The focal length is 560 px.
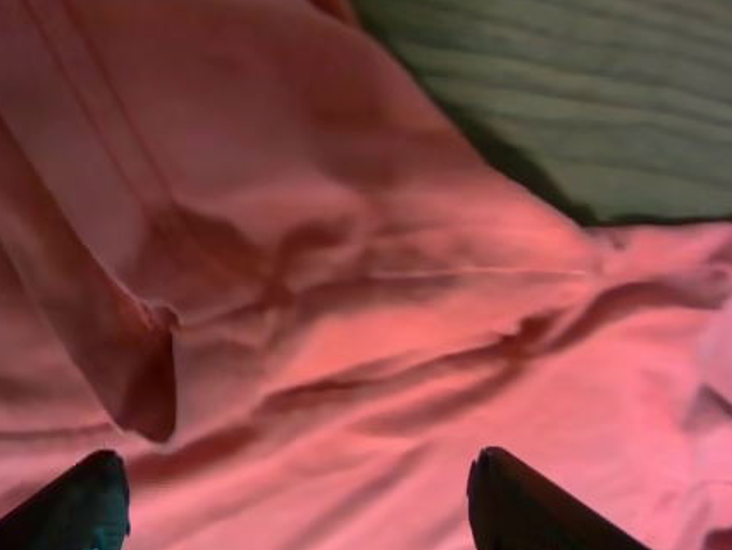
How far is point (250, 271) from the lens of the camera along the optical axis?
0.387ft

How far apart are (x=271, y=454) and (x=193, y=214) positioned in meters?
0.066

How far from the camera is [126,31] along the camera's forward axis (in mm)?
93

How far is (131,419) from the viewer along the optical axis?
0.367 ft

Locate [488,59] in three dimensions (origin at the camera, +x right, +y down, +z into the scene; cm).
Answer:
(2.8, -5.1, 13.7)

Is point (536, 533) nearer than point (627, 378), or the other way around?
point (536, 533)

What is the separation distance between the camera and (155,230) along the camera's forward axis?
0.107 meters

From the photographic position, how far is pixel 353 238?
0.128 m

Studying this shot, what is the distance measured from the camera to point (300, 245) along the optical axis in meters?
0.123

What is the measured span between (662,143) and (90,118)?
0.161 metres

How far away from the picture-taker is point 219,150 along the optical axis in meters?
0.108

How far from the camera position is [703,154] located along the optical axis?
0.623 feet

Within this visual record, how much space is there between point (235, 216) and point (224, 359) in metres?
0.030

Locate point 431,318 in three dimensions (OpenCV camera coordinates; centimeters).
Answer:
(1.5, 1.1, 13.9)

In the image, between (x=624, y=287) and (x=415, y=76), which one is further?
(x=624, y=287)

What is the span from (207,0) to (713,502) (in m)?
0.300

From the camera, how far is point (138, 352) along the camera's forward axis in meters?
0.113

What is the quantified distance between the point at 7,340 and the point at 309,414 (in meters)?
0.071

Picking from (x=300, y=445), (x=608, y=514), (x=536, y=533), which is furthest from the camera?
(x=608, y=514)

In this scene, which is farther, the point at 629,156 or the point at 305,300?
the point at 629,156

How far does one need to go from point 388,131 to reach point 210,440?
8.1cm

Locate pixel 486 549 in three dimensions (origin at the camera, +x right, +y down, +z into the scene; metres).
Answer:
(0.019, 0.044, 0.091)

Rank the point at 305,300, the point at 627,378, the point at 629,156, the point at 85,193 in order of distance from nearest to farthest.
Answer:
the point at 85,193, the point at 305,300, the point at 629,156, the point at 627,378
